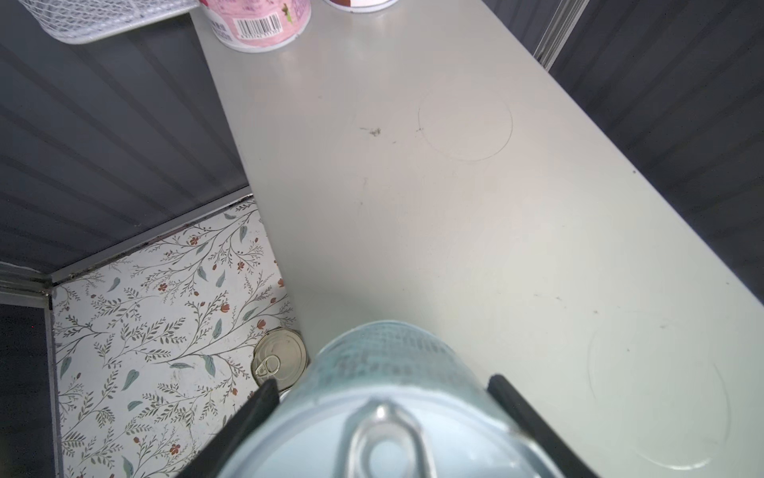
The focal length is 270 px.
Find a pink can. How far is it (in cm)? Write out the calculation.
Location: (253, 25)
Endpoints: (211, 26), (305, 26)
Span in pixels = 305 - 211 = 94 px
Physical span ≈ 6.2 cm
Distance from the camera = focal length · physical span / span in pixels = 270 · 6.2 / 94 = 17.8 cm
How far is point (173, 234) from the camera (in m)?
0.530
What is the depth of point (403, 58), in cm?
18.9
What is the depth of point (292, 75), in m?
0.185
